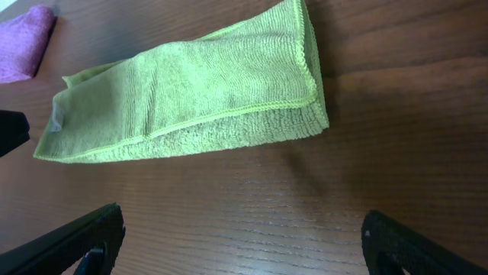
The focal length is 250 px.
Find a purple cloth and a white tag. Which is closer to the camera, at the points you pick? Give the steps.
Purple cloth: pixel (24, 31), depth ≈ 39.6 cm
White tag: pixel (58, 113), depth ≈ 26.9 cm
Compare the depths: 26.9 < 39.6
Closer to the camera: white tag
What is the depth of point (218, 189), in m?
0.182
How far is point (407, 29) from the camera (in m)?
0.148
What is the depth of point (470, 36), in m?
0.132
